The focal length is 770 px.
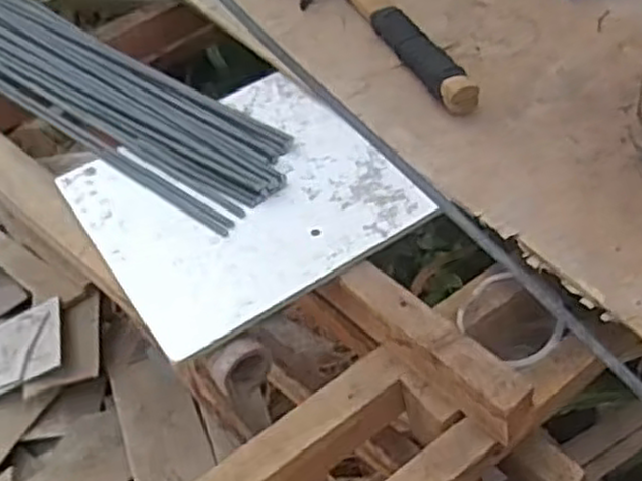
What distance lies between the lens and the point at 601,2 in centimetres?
85.7

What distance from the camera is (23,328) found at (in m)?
1.837

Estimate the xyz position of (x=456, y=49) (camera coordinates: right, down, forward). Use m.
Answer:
(0.151, -0.212, 0.837)

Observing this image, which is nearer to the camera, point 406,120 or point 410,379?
point 410,379

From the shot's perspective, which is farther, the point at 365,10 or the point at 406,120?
the point at 365,10

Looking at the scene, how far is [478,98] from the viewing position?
0.748 m

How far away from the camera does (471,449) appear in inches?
23.66

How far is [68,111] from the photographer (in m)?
0.886

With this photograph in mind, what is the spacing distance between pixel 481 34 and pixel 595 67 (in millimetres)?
138

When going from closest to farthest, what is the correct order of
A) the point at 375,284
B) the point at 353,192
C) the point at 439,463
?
the point at 439,463 → the point at 375,284 → the point at 353,192

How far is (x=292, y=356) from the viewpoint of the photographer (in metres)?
0.916

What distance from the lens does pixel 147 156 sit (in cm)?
81.6

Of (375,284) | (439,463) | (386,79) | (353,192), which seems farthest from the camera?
(386,79)

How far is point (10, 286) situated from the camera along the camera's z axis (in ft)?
6.686

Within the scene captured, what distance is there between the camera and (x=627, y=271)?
1.992 feet

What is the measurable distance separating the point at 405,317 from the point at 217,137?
0.302 metres

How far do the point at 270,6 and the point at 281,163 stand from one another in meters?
0.292

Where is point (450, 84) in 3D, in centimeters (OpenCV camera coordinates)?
(12.7, -15.2, 74.0)

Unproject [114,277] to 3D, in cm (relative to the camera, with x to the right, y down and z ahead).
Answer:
(-17.7, 3.2, 71.3)

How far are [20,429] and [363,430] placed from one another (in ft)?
4.225

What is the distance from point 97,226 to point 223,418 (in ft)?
2.613

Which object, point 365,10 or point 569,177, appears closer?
point 569,177

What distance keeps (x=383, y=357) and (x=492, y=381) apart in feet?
0.392
